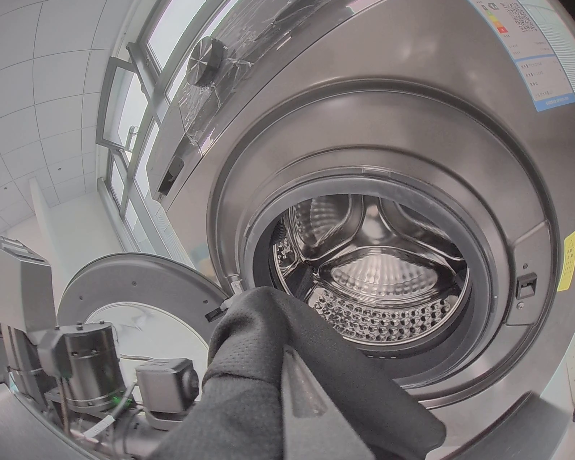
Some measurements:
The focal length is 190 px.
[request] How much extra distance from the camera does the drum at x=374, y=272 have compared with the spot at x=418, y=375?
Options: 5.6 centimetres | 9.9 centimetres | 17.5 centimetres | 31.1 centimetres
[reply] 31.1 centimetres
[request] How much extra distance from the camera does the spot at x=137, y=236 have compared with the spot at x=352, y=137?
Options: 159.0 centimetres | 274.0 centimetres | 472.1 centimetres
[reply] 274.0 centimetres
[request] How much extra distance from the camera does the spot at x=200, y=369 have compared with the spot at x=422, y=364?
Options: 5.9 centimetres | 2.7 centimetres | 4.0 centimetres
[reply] 5.9 centimetres
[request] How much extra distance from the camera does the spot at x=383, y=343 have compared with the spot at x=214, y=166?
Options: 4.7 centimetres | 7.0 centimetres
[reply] 7.0 centimetres
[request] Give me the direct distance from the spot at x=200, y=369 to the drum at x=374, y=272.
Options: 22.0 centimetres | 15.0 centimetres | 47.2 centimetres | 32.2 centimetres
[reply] 47.2 centimetres
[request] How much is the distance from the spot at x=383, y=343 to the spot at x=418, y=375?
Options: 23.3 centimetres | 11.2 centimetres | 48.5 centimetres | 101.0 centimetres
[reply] 11.2 centimetres
